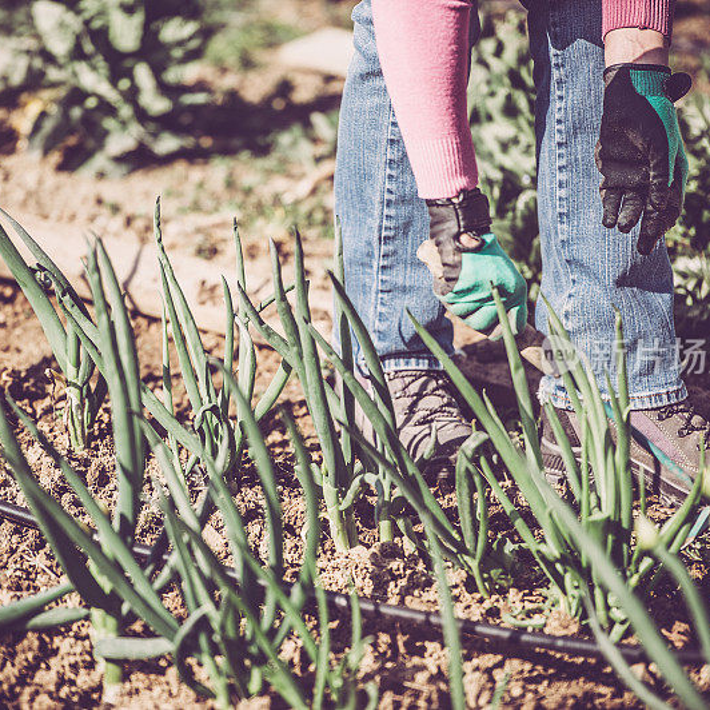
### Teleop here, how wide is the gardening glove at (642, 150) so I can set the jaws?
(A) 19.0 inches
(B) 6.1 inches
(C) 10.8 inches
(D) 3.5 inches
D

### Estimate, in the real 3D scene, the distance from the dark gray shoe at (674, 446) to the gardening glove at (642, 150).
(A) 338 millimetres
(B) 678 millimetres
A

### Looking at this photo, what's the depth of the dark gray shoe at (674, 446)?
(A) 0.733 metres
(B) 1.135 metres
B

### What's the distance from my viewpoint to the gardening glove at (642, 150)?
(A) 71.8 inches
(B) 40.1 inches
B

